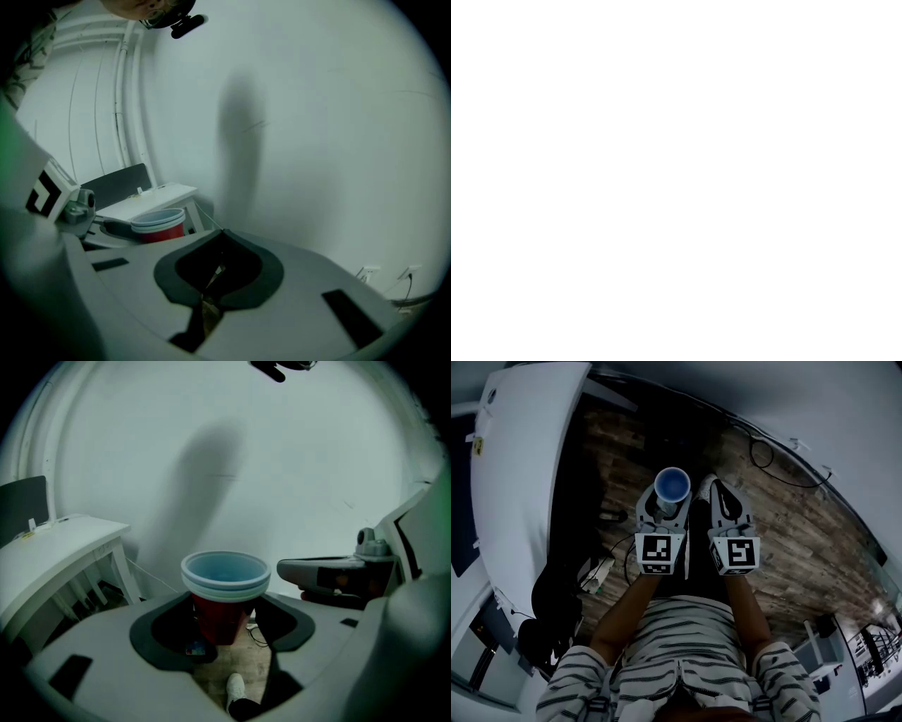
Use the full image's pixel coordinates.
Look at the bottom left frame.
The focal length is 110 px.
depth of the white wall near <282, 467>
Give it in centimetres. Close to 33.8 centimetres.
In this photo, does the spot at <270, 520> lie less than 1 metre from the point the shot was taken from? Yes.
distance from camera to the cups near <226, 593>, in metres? 0.058 metres from the camera.
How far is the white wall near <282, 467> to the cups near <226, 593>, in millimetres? Roughly 479 millimetres in a straight line.
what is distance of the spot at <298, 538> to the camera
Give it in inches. That's 17.8 inches.
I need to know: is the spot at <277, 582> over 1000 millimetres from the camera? No.
